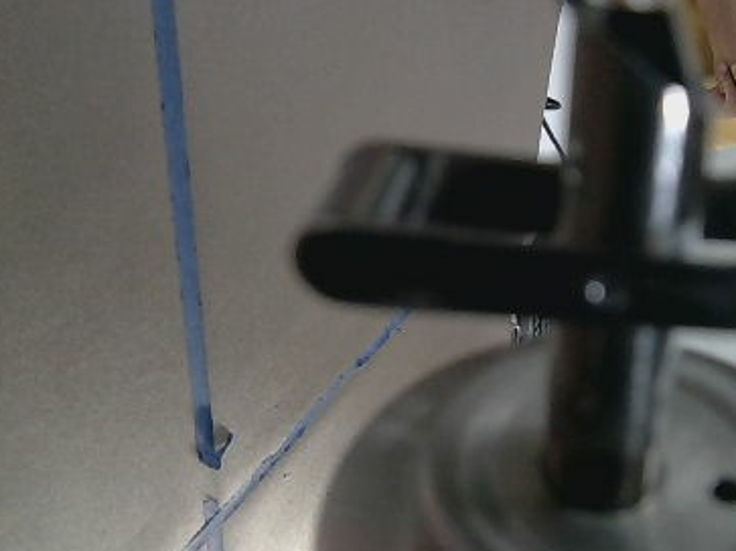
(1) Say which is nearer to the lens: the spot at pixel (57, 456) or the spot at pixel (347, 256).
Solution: The spot at pixel (347, 256)
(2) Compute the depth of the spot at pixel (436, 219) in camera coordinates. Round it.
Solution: 0.15 m
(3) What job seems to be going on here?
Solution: unclear, maybe working along marked lines
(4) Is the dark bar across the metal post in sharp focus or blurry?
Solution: blurry
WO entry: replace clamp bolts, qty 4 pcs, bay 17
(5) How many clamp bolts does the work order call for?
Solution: 4 pcs
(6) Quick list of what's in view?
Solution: metal post, dark slotted bar, round metal base, grey-beige surface with blue lines
